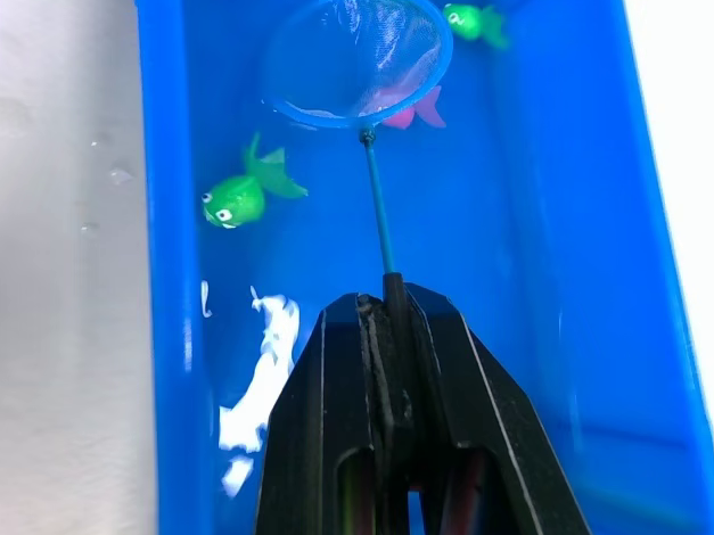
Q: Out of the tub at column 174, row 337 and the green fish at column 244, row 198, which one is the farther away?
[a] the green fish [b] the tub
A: [a]
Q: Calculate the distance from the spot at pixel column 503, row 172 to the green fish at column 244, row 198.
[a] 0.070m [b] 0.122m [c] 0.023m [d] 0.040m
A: [b]
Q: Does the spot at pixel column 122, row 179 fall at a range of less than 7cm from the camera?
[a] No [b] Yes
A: [a]
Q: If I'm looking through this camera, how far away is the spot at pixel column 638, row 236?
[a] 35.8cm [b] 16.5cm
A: [b]
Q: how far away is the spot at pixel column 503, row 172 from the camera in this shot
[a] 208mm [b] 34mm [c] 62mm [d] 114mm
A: [a]
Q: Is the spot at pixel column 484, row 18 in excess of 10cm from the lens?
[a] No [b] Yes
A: [b]
